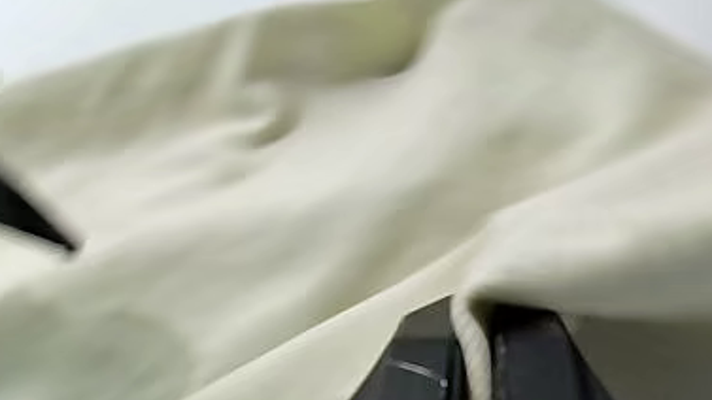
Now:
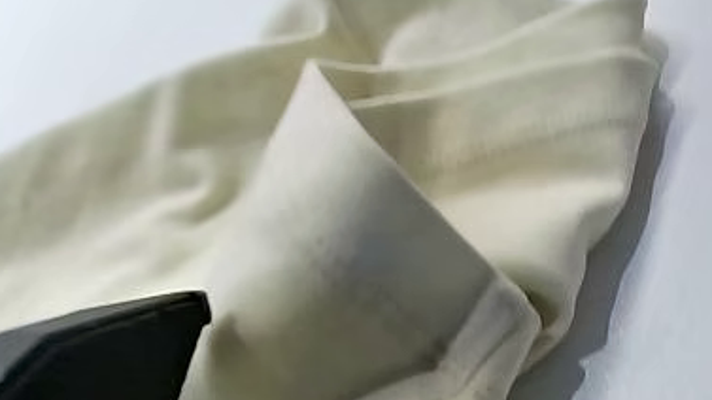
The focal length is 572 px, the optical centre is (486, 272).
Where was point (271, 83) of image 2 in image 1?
[335, 32]
